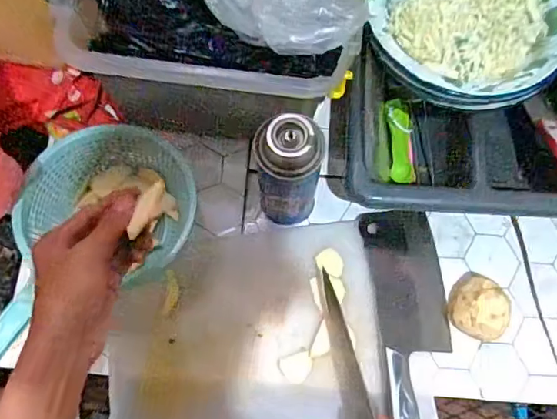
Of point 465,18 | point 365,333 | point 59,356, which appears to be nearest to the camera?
point 59,356

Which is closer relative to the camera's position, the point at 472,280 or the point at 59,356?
the point at 59,356

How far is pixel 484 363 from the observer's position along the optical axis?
1.790 ft

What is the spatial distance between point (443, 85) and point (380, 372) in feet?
0.999

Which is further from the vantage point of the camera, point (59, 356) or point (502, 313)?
point (502, 313)

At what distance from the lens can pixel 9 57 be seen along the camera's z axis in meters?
0.534

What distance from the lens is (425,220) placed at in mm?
591

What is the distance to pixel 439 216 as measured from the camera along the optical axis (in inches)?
23.32

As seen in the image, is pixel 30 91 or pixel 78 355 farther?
pixel 30 91

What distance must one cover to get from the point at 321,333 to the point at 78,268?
0.955ft

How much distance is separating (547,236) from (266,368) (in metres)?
0.365

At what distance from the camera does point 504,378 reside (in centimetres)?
54.1

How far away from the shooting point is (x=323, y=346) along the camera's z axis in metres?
0.542

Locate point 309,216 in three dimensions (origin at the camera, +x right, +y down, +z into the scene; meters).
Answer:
(0.038, 0.009, 0.601)

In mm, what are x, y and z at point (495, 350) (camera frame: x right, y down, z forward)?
(243, 158, 549)

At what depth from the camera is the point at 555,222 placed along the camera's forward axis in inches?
23.02

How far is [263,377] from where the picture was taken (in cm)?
54.3

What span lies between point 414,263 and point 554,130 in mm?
208

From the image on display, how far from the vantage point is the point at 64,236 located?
37.0 centimetres

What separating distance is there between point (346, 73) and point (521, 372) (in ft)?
1.245

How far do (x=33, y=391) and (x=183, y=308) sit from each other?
0.255m

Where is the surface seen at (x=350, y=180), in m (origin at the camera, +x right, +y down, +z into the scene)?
(0.075, -0.030, 0.512)

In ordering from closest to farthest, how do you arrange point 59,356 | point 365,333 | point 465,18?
point 59,356
point 465,18
point 365,333
